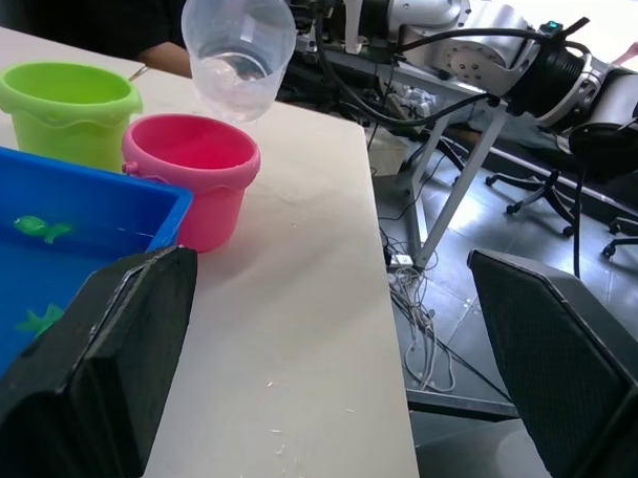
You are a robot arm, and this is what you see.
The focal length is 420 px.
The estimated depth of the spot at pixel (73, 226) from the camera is 30.5 centimetres.
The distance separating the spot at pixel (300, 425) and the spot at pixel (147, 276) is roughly 21.4 centimetres.
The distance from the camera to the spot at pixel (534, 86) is 33.9 centimetres.
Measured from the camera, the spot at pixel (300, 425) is 25.7 centimetres away.
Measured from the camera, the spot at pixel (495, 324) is 9.0 centimetres away.
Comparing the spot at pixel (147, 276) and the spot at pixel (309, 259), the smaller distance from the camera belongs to the spot at pixel (147, 276).
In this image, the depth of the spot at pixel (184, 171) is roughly 29.1 centimetres.
